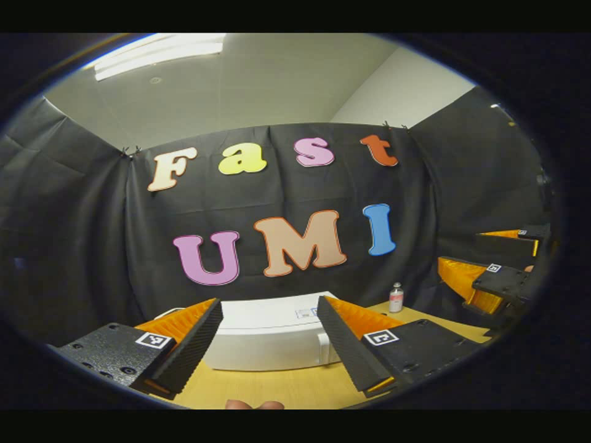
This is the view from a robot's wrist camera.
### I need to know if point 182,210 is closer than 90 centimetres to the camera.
Yes.

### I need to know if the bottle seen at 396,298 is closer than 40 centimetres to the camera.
No.

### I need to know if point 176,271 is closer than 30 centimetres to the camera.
No.

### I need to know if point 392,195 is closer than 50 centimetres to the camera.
No.

